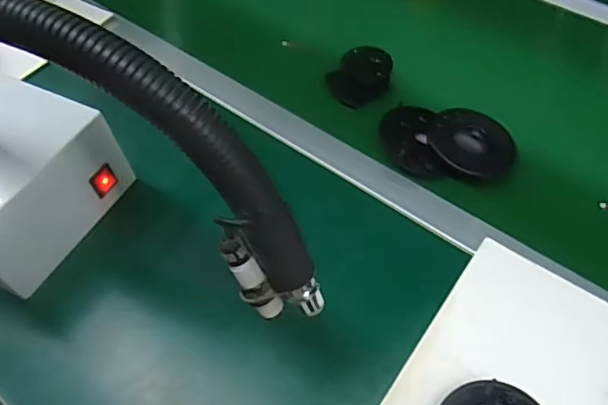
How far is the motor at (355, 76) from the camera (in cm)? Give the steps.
Opposite edges: (384, 50), (339, 102)
True size ≈ 8.3 cm
Size in pixels = sqrt((384 - 339)^2 + (102 - 50)^2) = 69 px
Focal length ≈ 530 px
Distance = focal length * true size / size in pixels = 530 * 8.3 / 69 = 63.8 cm
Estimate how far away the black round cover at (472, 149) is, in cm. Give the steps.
Opposite edges: (428, 143), (515, 143)
True size ≈ 9.5 cm
Size in pixels = 515 - 428 = 87 px
Distance = focal length * true size / size in pixels = 530 * 9.5 / 87 = 57.9 cm
